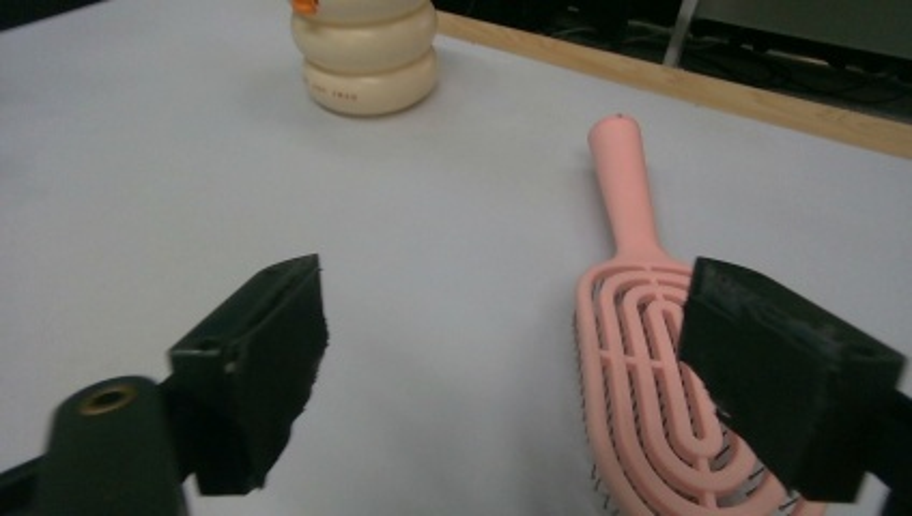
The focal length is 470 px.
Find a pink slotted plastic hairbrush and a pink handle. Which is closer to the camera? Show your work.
Pink slotted plastic hairbrush: at (678, 467), depth ≈ 14.3 cm
Pink handle: at (616, 142), depth ≈ 25.9 cm
Compare the depths: 14.3 < 25.9
Closer: pink slotted plastic hairbrush
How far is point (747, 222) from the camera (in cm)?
26.4
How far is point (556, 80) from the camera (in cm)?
38.1
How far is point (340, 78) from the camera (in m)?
0.32
